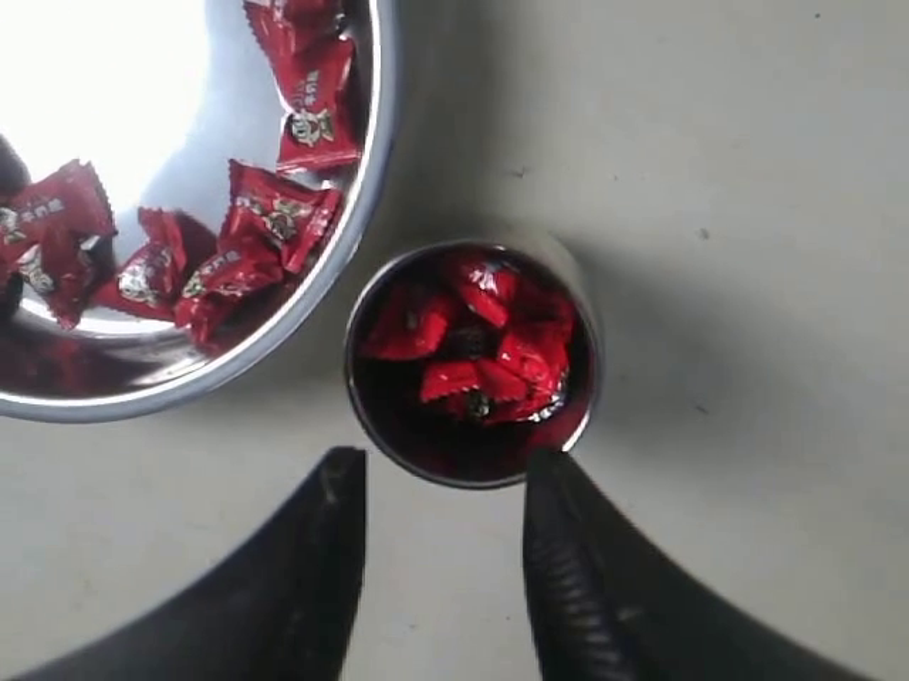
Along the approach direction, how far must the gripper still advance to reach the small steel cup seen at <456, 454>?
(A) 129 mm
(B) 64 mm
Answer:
(B) 64 mm
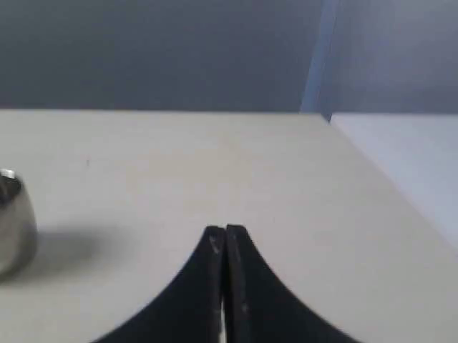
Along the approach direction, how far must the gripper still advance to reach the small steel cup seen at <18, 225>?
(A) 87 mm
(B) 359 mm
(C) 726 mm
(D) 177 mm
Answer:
(D) 177 mm
